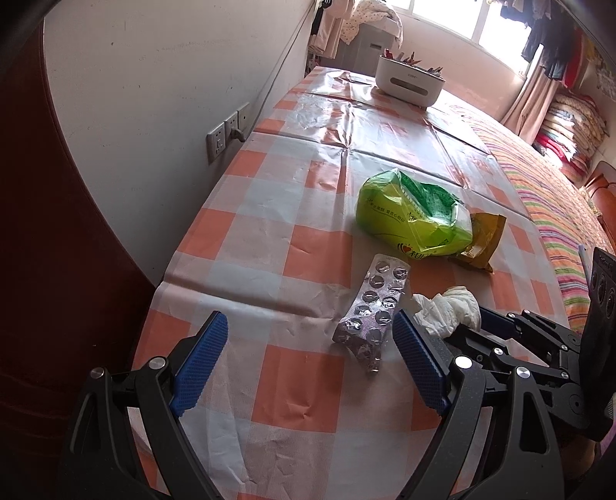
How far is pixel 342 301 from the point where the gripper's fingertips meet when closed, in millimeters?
55

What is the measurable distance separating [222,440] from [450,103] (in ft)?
4.403

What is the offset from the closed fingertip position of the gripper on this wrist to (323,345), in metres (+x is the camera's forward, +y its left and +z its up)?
(0.027, -0.011, -0.030)

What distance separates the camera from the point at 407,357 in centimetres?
9.5

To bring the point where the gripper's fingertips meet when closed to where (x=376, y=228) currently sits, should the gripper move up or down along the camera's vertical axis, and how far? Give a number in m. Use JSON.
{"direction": "up", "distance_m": 0.057}

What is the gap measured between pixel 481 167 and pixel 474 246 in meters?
0.331

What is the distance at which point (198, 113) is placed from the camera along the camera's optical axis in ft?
1.391

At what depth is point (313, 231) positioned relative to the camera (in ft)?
0.709

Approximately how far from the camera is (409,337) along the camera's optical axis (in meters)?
0.095

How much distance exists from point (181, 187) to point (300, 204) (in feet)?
1.247

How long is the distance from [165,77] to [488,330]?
0.562 metres

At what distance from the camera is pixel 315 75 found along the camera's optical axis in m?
0.581

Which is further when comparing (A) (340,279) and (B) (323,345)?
(A) (340,279)

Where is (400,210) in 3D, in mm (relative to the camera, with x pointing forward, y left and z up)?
(189, -77, 36)

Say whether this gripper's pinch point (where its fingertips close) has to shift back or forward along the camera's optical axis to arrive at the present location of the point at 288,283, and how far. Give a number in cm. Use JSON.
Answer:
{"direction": "forward", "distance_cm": 5.2}

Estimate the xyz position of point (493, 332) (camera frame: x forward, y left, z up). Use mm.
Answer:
(144, -153, -65)

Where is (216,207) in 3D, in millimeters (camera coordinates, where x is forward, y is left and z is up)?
(218, 91, 46)

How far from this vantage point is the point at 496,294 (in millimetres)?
204

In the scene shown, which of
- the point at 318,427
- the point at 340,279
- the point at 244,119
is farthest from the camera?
the point at 244,119

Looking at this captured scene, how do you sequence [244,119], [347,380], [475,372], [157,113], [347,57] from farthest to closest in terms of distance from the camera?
[347,57] → [244,119] → [157,113] → [347,380] → [475,372]

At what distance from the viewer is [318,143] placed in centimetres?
31.2

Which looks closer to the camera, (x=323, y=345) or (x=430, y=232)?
(x=323, y=345)

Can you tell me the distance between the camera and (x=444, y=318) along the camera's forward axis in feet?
0.442

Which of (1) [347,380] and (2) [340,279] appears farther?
(2) [340,279]

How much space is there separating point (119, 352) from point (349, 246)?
8.69 inches

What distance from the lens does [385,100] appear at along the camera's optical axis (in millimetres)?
512

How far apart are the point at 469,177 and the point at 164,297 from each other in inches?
18.92
